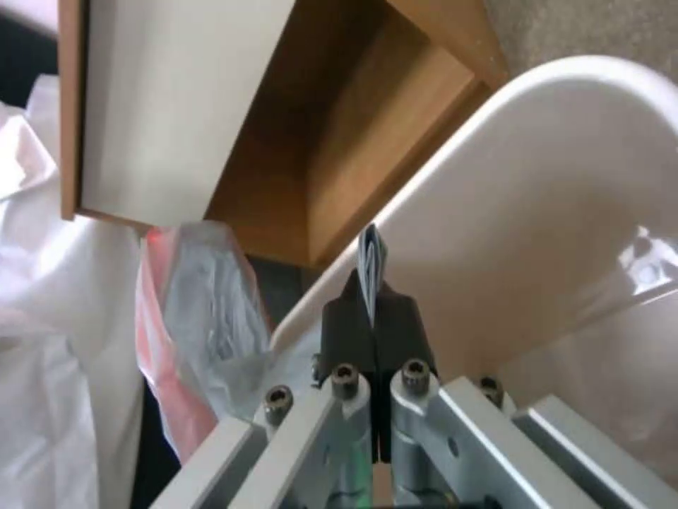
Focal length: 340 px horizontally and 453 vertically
### Can you tell how far the point at x=380, y=24 is from the camera, in centimeters? Tell me briefly.
The point at x=380, y=24 sits about 53.4 cm away.

### How far is the point at x=513, y=51 from where the picture was taken, in centimeters? Tell me briefly.
Maybe 42.5 cm.

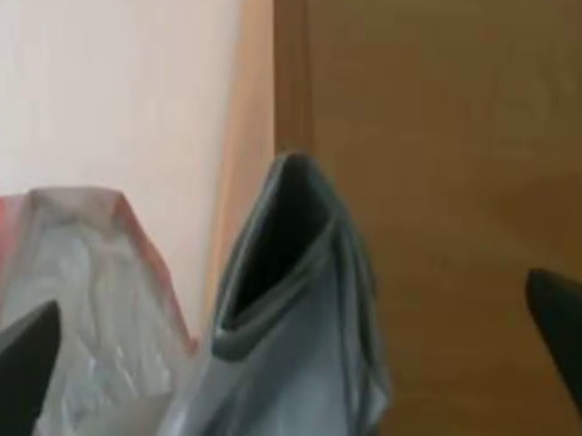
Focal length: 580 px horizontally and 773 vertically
### Can you tell how far the point at x=286, y=200 is from the camera, in centimeters? Tell me briefly.
The point at x=286, y=200 sits about 10.2 cm away.

### How far is the point at x=35, y=150 from where the picture was taken, in centimeters? Tell me briefly.
Maybe 45.1 cm.

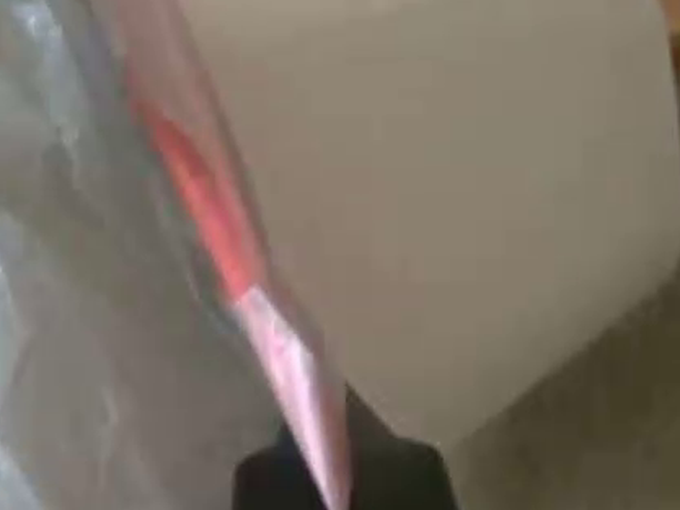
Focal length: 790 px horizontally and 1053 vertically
### Can you tell how far the point at x=646, y=453 is from the camera, in centimeters? Tell me briefly.
The point at x=646, y=453 sits about 48.1 cm away.

### How far is the point at x=579, y=452 from where the picture was taken, in centimeters? Tell me briefly.
Maybe 51.0 cm.

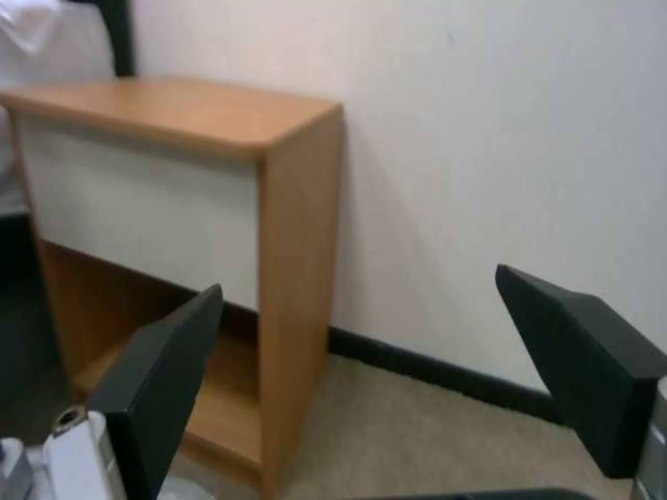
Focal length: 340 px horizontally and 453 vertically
### Can you tell how far the point at x=642, y=449 is from the camera, in centimeters? Tell me briefly.
The point at x=642, y=449 sits about 7.3 cm away.

### How far is the point at x=367, y=86 from where the picture was taken, in centimeters? Tell me briefly.
Maybe 62.4 cm.

